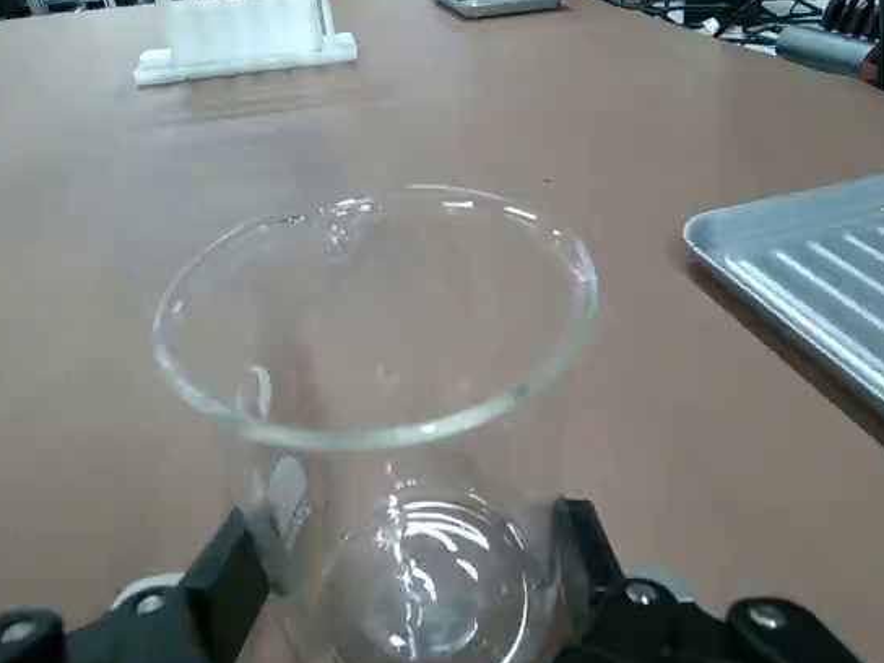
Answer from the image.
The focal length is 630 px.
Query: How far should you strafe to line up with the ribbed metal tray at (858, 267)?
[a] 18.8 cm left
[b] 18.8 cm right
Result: b
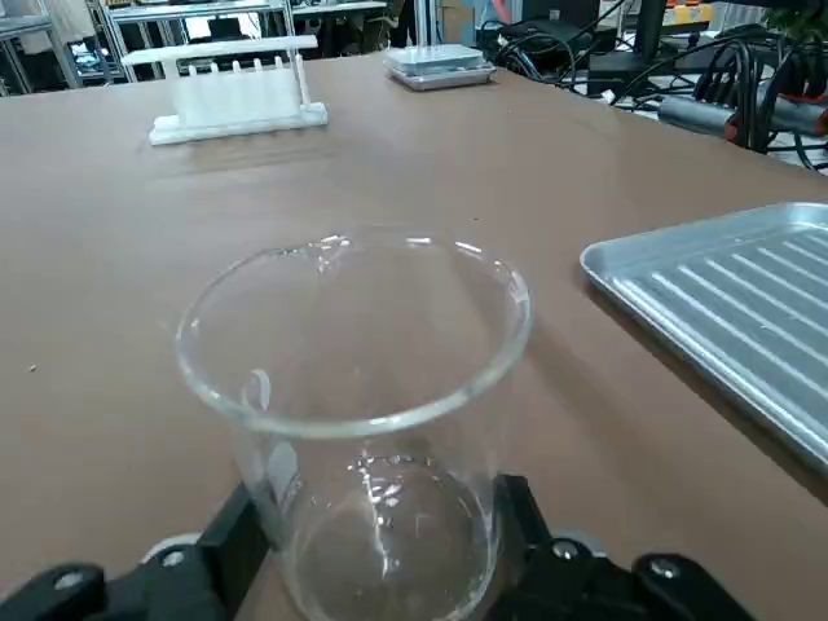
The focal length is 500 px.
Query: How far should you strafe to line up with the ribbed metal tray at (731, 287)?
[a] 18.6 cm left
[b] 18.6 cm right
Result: b
